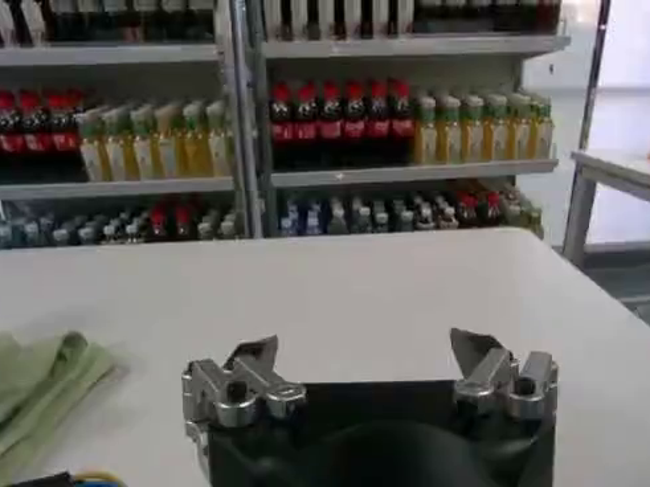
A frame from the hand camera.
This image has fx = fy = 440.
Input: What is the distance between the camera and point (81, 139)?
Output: 1.31 metres
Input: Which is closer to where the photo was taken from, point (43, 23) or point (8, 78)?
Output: point (43, 23)
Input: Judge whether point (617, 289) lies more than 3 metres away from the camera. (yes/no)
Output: no
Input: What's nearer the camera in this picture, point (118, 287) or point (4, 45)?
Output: point (118, 287)
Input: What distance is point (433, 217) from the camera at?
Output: 1.40 metres
